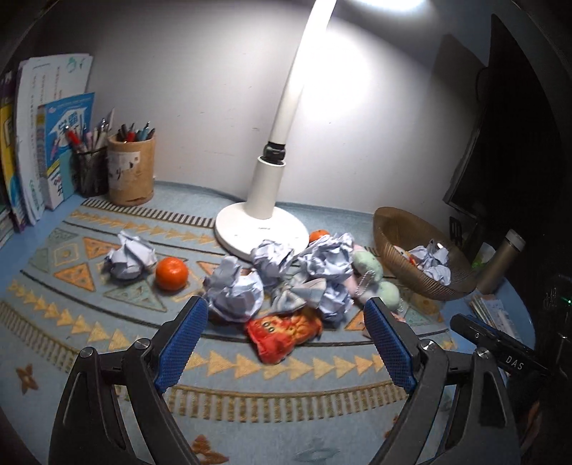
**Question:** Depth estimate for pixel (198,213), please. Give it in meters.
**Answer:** 0.368

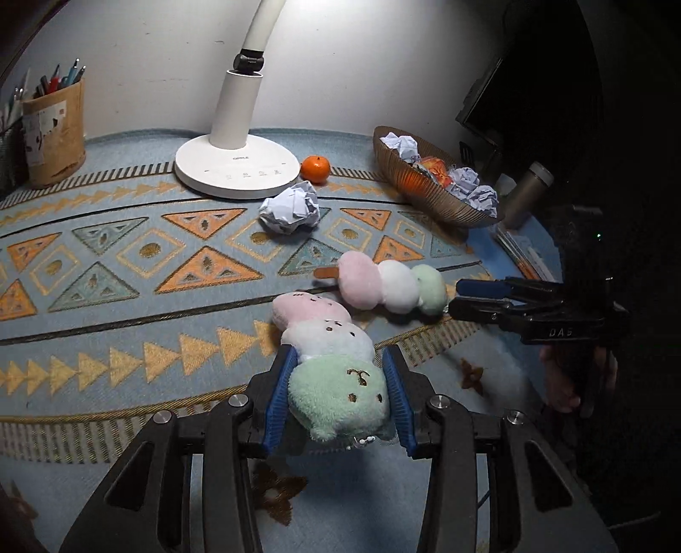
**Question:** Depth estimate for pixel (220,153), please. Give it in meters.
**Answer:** 0.264

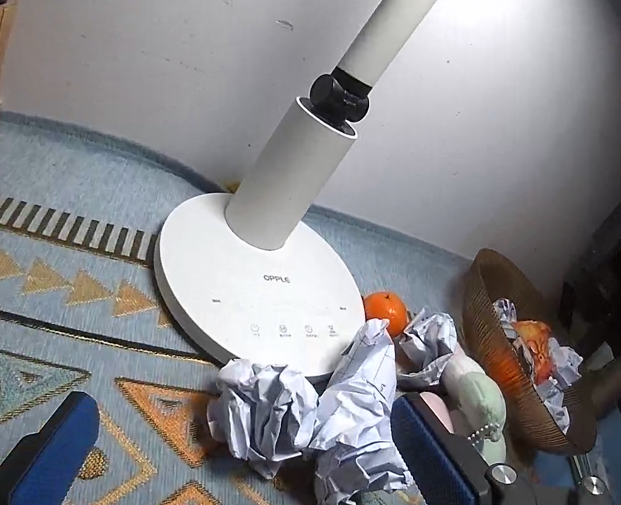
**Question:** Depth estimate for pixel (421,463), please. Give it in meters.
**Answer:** 0.087

